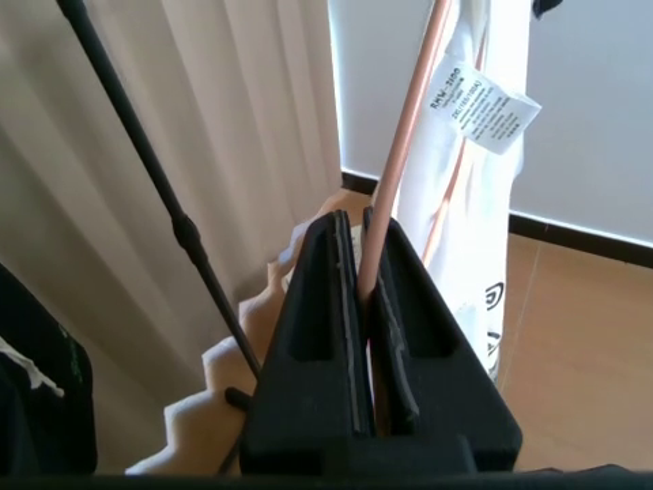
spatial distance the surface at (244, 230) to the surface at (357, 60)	0.65 m.
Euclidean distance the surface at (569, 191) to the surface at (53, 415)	1.42 m.
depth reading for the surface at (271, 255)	1.50 m.
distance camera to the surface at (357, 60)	1.41 m.
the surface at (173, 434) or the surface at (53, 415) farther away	The surface at (173, 434).
